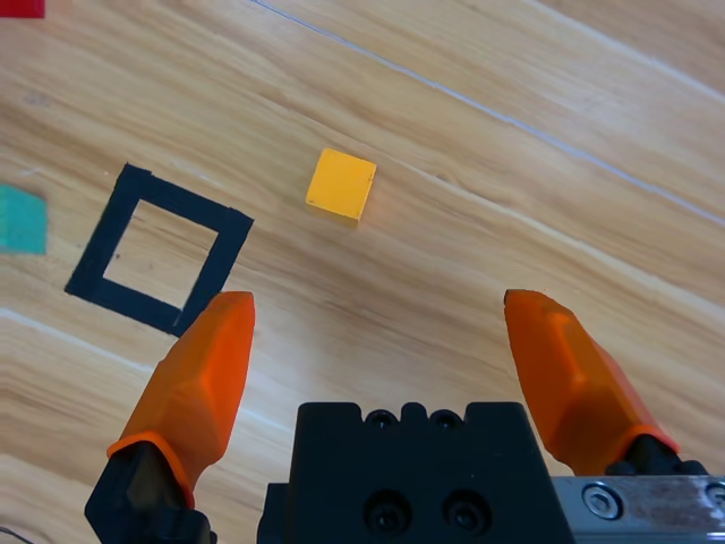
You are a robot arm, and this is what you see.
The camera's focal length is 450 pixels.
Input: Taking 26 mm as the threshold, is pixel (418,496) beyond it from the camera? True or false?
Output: True
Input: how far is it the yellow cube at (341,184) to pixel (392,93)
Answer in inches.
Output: Close to 3.9 in.
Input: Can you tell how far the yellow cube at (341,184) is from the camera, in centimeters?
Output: The camera is 29.7 cm from the yellow cube at (341,184).
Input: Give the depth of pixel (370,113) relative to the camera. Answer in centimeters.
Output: Close to 34.0 cm.
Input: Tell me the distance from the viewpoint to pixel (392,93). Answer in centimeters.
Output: Somewhere near 34.2 cm.
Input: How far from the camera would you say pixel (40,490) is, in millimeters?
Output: That's 308 mm.
